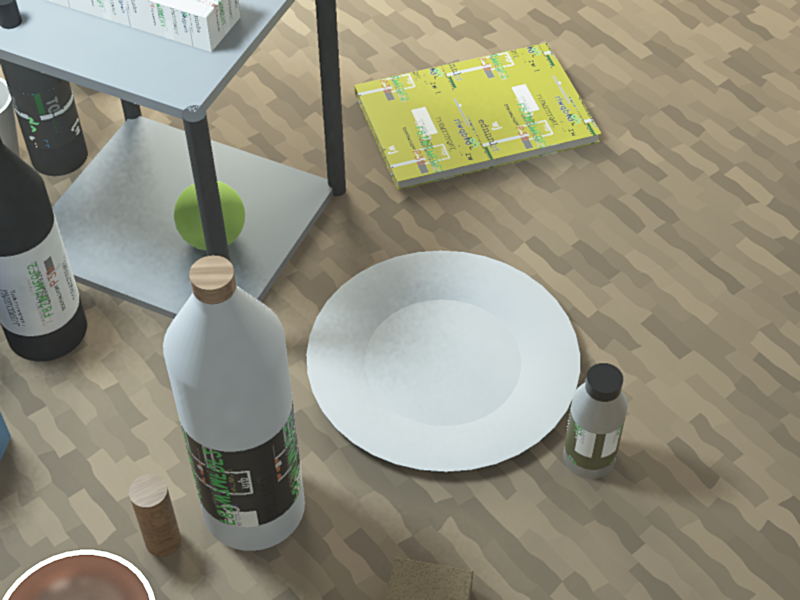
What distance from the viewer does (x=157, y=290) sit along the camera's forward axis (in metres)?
1.269

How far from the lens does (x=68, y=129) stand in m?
1.344

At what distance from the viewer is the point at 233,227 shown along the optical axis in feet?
4.159

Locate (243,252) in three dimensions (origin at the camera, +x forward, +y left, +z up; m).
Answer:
(1.299, 0.154, 0.047)

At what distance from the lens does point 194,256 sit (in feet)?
4.251

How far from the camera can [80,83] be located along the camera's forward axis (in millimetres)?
1050

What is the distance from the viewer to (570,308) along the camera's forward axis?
1.266m

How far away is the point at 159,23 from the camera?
106.0 cm

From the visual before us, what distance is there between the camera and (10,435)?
1175 mm

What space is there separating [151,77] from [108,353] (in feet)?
1.012

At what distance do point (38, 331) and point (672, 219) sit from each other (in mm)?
632

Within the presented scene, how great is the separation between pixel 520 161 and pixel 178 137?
0.364 meters

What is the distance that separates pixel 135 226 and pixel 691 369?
56.3cm

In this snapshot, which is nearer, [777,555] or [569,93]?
[777,555]

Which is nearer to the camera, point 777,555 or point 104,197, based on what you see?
point 777,555

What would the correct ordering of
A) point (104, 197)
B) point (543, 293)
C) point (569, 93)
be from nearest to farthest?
1. point (543, 293)
2. point (104, 197)
3. point (569, 93)

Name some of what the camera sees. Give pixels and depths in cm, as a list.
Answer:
- bottle [236,409]: 94.3 cm

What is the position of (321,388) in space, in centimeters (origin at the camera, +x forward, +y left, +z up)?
(119.2, 7.1, -8.0)
